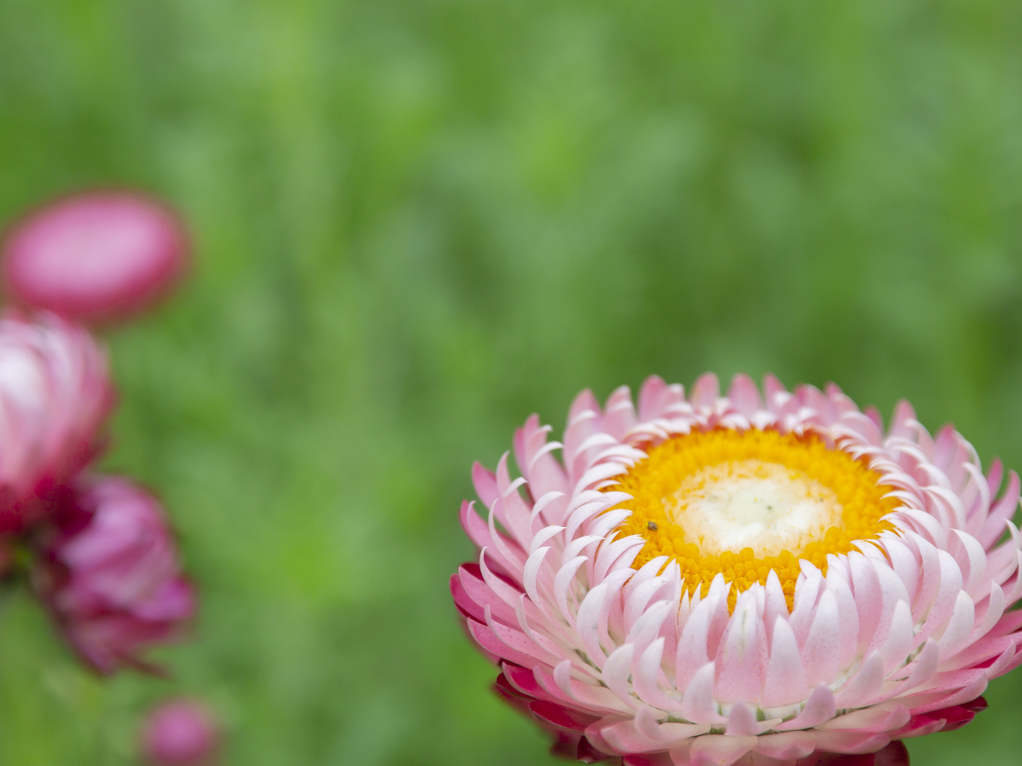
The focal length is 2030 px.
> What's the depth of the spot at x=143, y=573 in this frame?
0.247 metres
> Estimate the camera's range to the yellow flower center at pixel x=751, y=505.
0.189 metres
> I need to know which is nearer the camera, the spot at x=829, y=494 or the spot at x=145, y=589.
the spot at x=829, y=494
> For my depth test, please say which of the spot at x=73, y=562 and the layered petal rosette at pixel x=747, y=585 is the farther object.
the spot at x=73, y=562
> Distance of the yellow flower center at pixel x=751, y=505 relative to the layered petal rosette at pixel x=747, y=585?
0.011 metres
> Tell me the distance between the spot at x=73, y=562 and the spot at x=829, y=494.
0.095 metres
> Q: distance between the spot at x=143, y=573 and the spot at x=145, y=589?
0.002 metres
